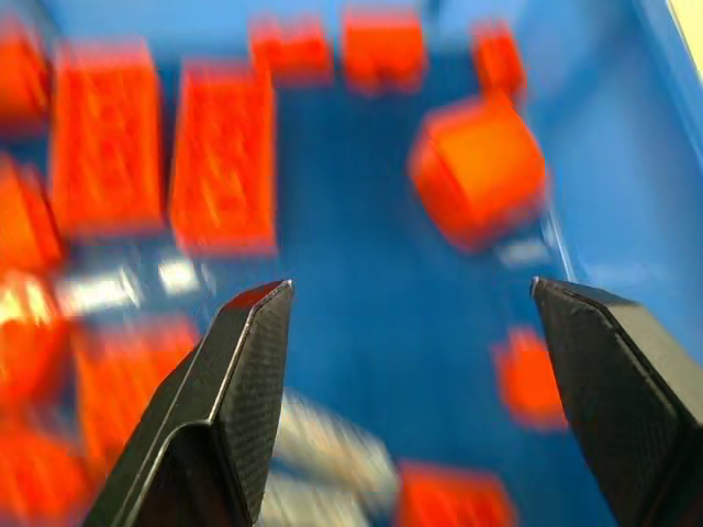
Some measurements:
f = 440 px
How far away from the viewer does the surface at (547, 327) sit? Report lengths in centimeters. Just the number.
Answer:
9.4
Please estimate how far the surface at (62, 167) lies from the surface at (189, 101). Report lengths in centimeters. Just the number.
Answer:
4.9
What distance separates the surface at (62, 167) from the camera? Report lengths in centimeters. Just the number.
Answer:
14.6
